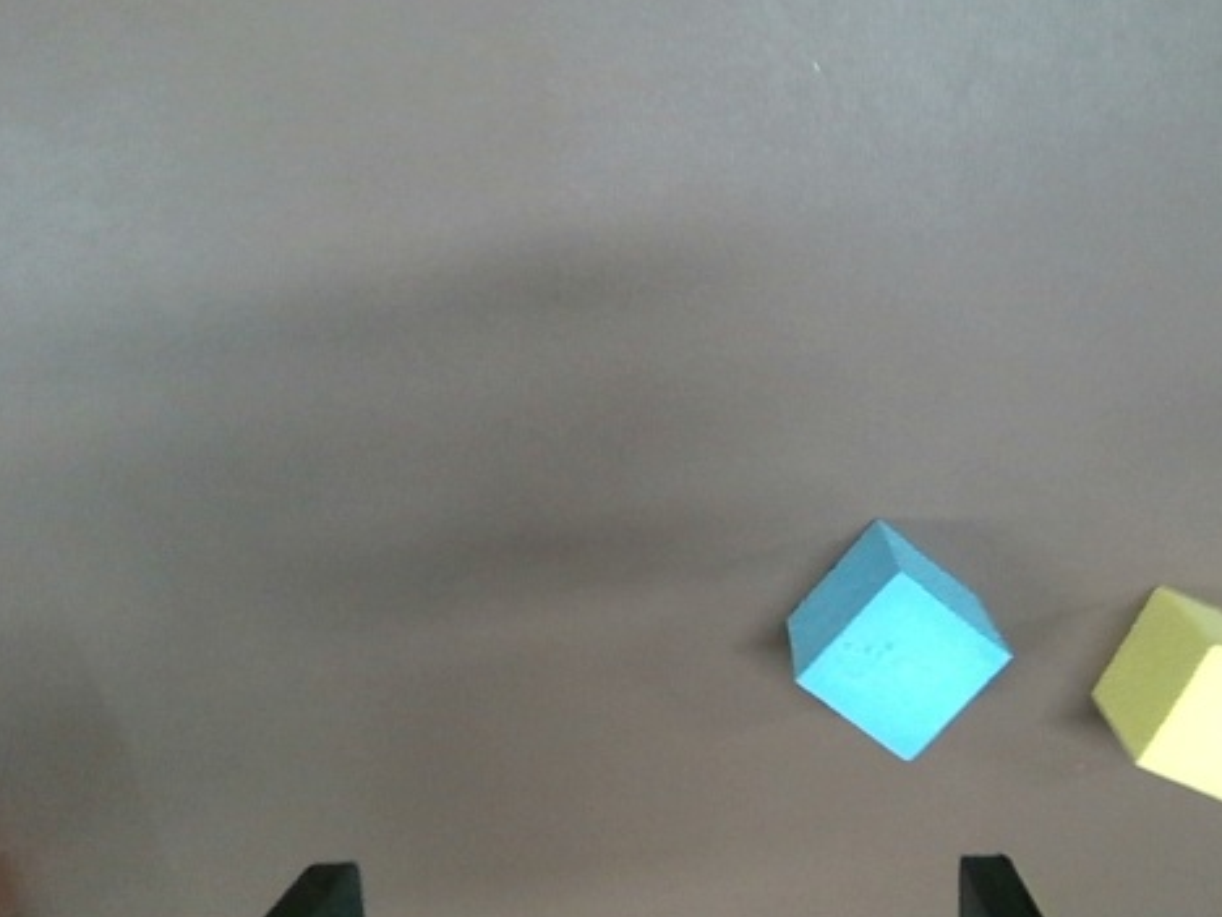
Question: What's the light blue foam cube at <896, 643>'s width?
Answer: approx. 78 millimeters

Question: Range to the yellow cube at <1210, 696>?
Answer: approx. 394 millimeters

Question: What is the depth value of the light blue foam cube at <896, 643>?
Answer: approx. 388 millimeters

